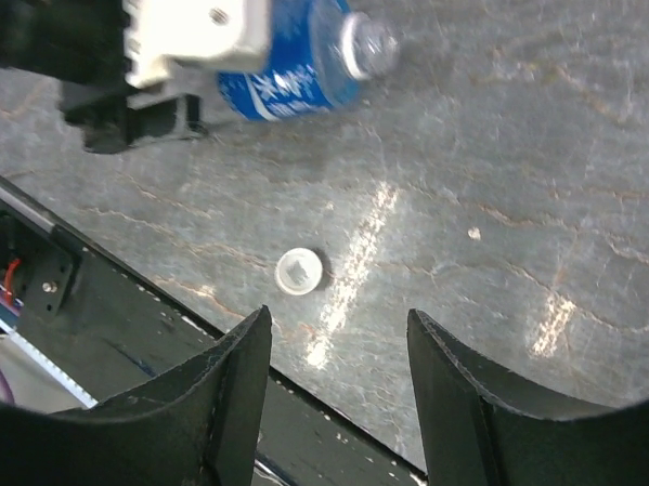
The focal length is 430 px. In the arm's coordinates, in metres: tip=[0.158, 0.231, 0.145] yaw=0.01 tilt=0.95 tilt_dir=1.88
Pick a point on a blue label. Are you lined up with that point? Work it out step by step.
Blue label: at (285, 91)
Going straight down, the gripper lands at: (420, 297)
Gap right in the image: about -0.057 m
Gap up in the image: about 0.115 m
Image right, in the arm's axes = (cos(yaw), sin(yaw)) = (cos(0.01), sin(0.01)) = (1.000, 0.010)
Image up, in the arm's axes = (-sin(yaw), cos(yaw)) = (-0.010, 1.000)
Move = gap right * image right + gap up * image up = -0.057 * (1.000, 0.010) + 0.115 * (-0.010, 1.000) = (-0.058, 0.114) m
Goal = tip + move = (0.158, 0.231) + (-0.058, 0.114) = (0.100, 0.345) m
Distance to move = sqrt((-0.058)^2 + 0.114^2) = 0.128 m
Lined up (within 0.02 m)? 0.128 >= 0.02, so no
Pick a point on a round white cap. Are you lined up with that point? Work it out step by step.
Round white cap: at (299, 267)
Going straight down, the gripper lands at: (420, 297)
Gap right in the image: about -0.086 m
Gap up in the image: about 0.020 m
Image right, in the arm's axes = (cos(yaw), sin(yaw)) = (cos(0.01), sin(0.01)) = (1.000, 0.010)
Image up, in the arm's axes = (-sin(yaw), cos(yaw)) = (-0.010, 1.000)
Move = gap right * image right + gap up * image up = -0.086 * (1.000, 0.010) + 0.020 * (-0.010, 1.000) = (-0.086, 0.019) m
Goal = tip + move = (0.158, 0.231) + (-0.086, 0.019) = (0.072, 0.250) m
Distance to move = sqrt((-0.086)^2 + 0.019^2) = 0.088 m
Lined up (within 0.02 m)? 0.088 >= 0.02, so no
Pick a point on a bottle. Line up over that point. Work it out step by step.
Bottle: at (328, 48)
Going straight down, the gripper lands at: (420, 297)
Gap right in the image: about -0.029 m
Gap up in the image: about 0.131 m
Image right, in the arm's axes = (cos(yaw), sin(yaw)) = (cos(0.01), sin(0.01)) = (1.000, 0.010)
Image up, in the arm's axes = (-sin(yaw), cos(yaw)) = (-0.010, 1.000)
Move = gap right * image right + gap up * image up = -0.029 * (1.000, 0.010) + 0.131 * (-0.010, 1.000) = (-0.030, 0.131) m
Goal = tip + move = (0.158, 0.231) + (-0.030, 0.131) = (0.128, 0.362) m
Distance to move = sqrt((-0.030)^2 + 0.131^2) = 0.134 m
Already lined up (within 0.02 m)? 0.134 >= 0.02, so no
